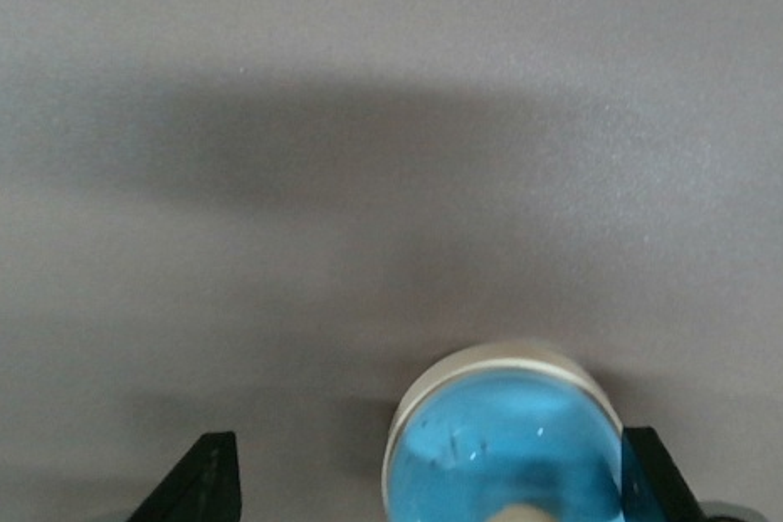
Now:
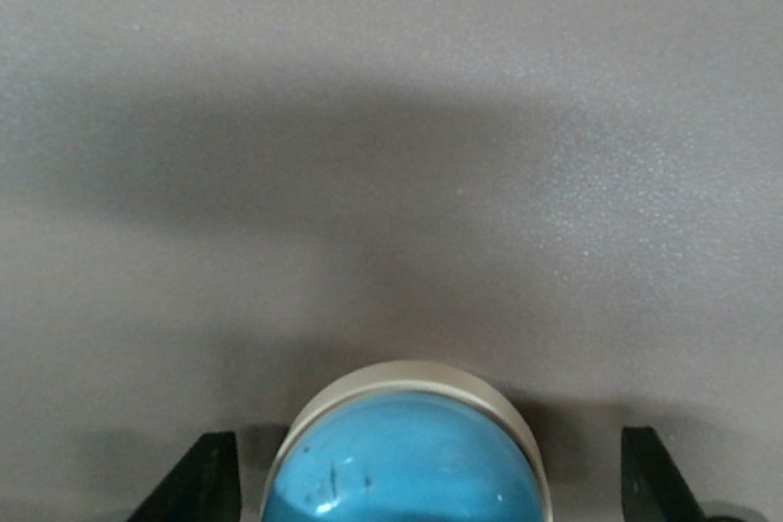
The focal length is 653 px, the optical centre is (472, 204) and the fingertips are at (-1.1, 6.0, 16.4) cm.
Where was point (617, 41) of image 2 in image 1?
[619, 32]
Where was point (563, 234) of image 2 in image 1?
[576, 215]
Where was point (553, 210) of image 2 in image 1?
[565, 194]
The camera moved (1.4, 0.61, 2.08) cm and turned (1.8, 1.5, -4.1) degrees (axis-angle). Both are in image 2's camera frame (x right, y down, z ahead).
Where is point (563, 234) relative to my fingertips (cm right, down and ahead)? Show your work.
Same point in image 1: (576, 215)
Lens distortion: small
With the camera's turn undone = (576, 215) rotated by (-1.8, -1.5, 4.1) degrees = (557, 242)
Disparity in y = 242 - 234 = 8 px, too small to triangulate
Depth by eye ≈ 14.9 cm
Right of the camera = (x - centre x) * depth / focal length = (563 - 472) * 14.9 / 653 = 2.1 cm
Down from the camera = (y - centre y) * depth / focal length = (234 - 204) * 14.9 / 653 = 0.7 cm
Offset = (right, down, depth) - fingertips = (2.1, 0.7, 14.9) - (-1.1, 6.0, 16.4) = (3.2, -5.3, -1.5) cm
Would closing now pinch that exact spot? no
